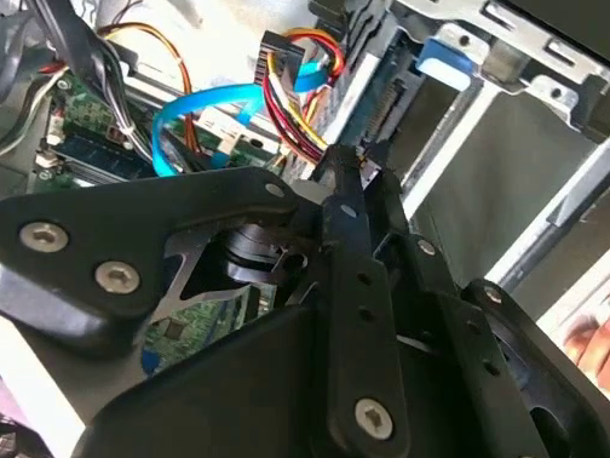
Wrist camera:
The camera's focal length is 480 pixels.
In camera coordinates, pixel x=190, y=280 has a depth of 104 mm.
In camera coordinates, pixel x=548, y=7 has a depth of 123 mm.
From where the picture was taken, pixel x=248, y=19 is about 292 mm away.
